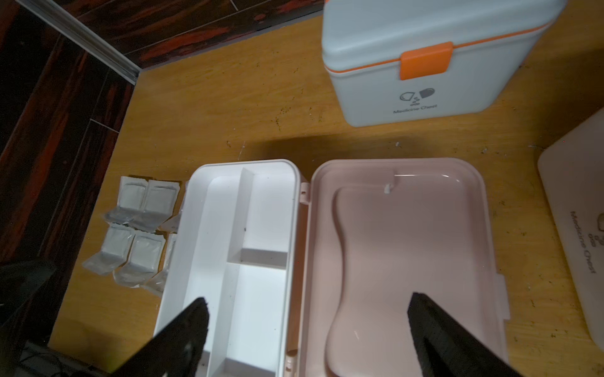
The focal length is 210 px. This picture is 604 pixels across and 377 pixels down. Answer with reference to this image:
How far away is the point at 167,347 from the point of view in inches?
2.76

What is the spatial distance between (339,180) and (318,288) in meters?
0.104

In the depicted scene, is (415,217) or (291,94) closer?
(415,217)

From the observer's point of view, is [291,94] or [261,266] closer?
[261,266]

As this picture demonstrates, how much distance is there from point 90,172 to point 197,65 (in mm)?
428

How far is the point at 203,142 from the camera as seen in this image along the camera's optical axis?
1.569 ft

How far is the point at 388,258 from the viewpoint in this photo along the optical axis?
20.7 cm

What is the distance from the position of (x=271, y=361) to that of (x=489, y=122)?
15.21 inches

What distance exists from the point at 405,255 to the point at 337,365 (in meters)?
0.112

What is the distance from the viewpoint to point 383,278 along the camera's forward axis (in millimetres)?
203

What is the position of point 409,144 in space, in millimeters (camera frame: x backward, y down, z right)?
(-324, -61, 158)

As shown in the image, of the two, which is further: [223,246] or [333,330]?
[223,246]

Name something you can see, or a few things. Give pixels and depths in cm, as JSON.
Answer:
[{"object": "pink lid", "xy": [409, 245], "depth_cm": 20.6}, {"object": "gauze packets", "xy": [141, 225], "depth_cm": 45.1}, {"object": "open kit", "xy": [249, 166], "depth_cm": 25.0}]

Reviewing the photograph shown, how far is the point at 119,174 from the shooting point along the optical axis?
55.4cm

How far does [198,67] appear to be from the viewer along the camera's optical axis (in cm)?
56.7

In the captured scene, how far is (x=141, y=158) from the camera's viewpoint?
0.540m

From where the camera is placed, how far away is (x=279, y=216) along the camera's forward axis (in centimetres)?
24.4

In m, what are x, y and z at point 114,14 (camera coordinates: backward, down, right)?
(-0.536, -0.409, -0.487)
